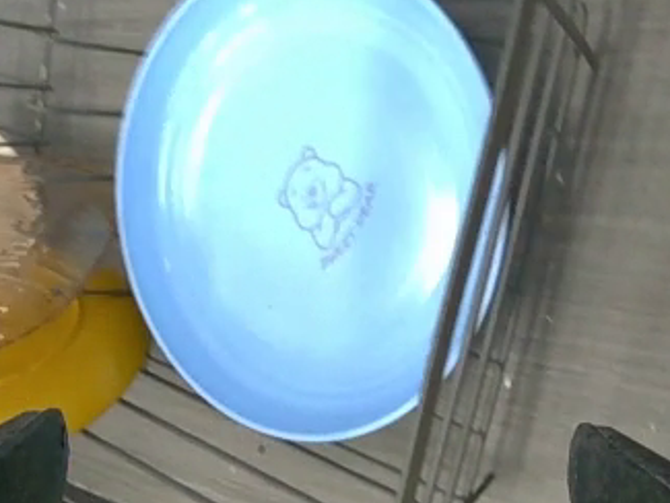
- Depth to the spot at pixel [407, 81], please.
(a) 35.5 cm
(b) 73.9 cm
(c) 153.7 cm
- (a) 35.5 cm
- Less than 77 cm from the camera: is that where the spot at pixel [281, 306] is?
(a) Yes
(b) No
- (a) Yes
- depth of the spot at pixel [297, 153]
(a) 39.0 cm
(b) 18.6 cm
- (a) 39.0 cm
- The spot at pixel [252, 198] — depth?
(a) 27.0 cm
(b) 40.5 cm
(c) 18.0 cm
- (b) 40.5 cm
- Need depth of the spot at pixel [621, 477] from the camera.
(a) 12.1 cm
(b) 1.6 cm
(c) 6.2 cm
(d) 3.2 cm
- (a) 12.1 cm
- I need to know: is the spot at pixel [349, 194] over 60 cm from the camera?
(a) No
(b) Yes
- (a) No
